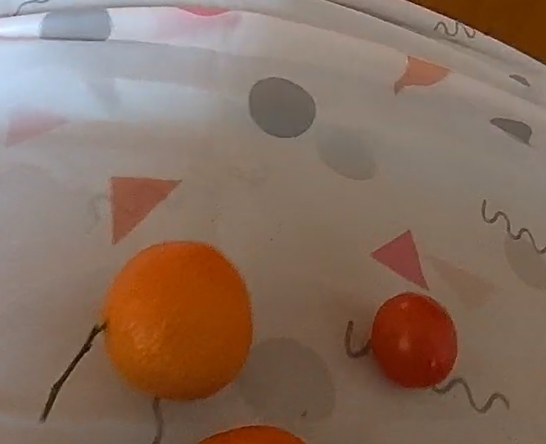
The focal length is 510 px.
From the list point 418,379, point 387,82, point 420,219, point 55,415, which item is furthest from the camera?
point 387,82

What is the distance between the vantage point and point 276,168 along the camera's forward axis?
0.204 meters

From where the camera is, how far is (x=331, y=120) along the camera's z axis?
228mm

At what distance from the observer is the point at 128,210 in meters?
0.168

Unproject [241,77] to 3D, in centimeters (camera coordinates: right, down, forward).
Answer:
(-1.3, -6.5, 21.8)

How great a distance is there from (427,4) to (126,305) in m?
0.328

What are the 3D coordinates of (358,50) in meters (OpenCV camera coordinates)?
(0.040, -0.084, 0.230)

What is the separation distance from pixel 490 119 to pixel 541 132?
0.040 m

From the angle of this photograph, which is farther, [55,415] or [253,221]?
[253,221]

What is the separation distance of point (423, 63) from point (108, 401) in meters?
0.206

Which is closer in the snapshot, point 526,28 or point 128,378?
point 128,378

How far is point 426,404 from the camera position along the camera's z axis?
0.152 meters

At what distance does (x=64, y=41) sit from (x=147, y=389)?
0.497 feet

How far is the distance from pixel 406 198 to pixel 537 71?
238mm

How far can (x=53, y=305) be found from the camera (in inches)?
5.33

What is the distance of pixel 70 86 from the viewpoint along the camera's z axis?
0.190 metres

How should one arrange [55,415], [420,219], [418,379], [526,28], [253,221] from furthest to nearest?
[526,28] → [420,219] → [253,221] → [418,379] → [55,415]

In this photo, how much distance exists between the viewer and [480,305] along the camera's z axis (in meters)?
0.191

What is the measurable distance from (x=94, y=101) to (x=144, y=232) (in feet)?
0.225

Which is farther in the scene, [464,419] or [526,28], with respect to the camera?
[526,28]

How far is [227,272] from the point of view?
120 millimetres

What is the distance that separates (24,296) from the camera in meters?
0.134

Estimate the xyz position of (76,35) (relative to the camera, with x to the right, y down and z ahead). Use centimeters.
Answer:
(-8.0, -8.3, 19.2)
